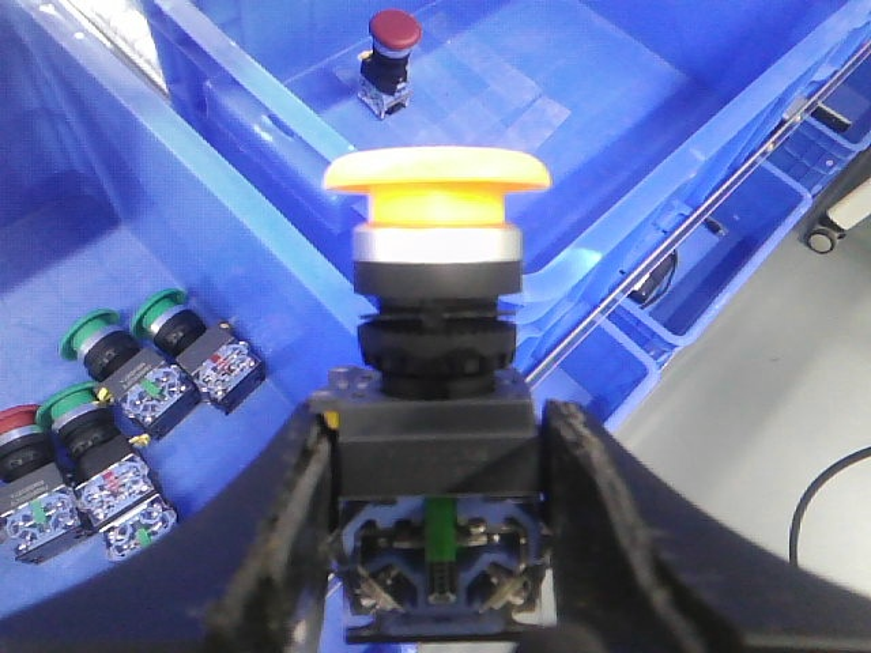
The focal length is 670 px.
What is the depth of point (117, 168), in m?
0.379
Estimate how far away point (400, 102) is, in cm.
55.2
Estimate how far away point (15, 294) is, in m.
0.422
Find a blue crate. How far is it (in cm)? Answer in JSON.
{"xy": [643, 101], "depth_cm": 60.2}
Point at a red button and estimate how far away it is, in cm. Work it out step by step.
Position in the image: (395, 27)
Edge pixels: (369, 29), (421, 29)
Size in pixels = 421 - 369 = 52 px
Actual size ≈ 3.8 cm
Depth = focal length · actual size / size in pixels = 670 · 3.8 / 52 = 49.0 cm
